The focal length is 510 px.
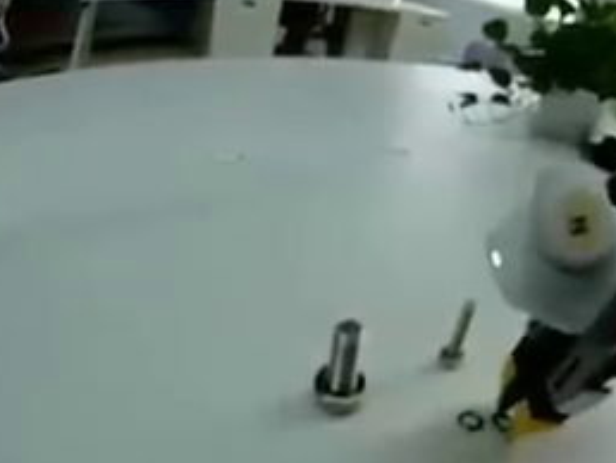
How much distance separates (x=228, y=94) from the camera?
929 mm

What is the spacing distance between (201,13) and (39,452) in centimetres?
370.6

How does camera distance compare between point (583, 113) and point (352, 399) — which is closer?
point (352, 399)

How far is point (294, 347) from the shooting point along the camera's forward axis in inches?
15.22

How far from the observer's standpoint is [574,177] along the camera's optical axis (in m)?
0.197

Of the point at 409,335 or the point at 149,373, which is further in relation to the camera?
the point at 409,335

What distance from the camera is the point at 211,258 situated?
47.7 centimetres

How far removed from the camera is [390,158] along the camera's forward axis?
2.398ft

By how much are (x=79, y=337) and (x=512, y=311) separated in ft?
1.275

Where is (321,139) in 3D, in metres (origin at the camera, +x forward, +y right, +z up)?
(0.764, 0.016, 0.139)

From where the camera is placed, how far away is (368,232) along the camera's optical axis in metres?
0.544

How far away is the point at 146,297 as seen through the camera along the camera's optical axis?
42.2 cm

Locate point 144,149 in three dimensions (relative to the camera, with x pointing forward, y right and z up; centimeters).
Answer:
(68.5, -23.4, 11.9)

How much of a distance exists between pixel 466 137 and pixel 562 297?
27.86 inches

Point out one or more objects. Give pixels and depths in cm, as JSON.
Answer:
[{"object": "washers", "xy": [473, 418], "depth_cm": 33.3}]

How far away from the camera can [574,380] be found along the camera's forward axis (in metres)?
0.251

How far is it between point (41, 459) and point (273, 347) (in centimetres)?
19.7

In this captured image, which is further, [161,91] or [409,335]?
[161,91]
